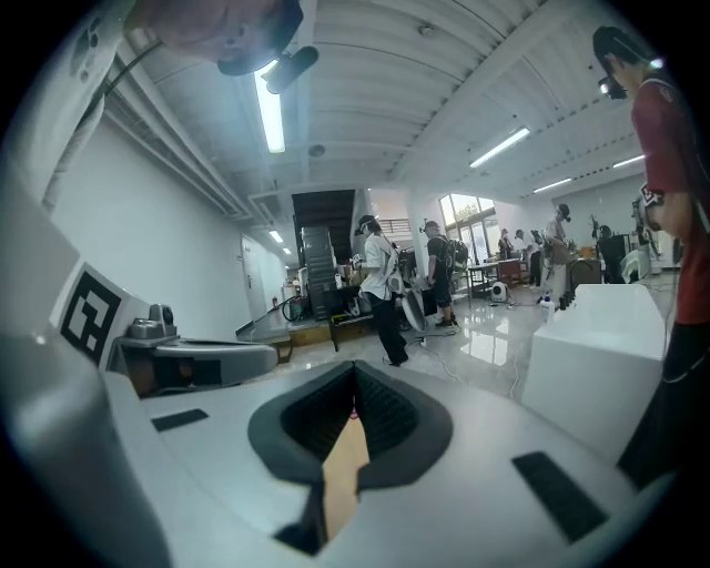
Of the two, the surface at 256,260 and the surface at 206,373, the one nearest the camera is the surface at 206,373.
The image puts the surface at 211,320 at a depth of 190 cm.
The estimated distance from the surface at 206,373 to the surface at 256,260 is 483 cm.
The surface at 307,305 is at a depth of 331 cm.
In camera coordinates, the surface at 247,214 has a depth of 280 cm.
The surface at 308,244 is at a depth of 281 cm.
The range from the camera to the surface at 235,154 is 160 cm.
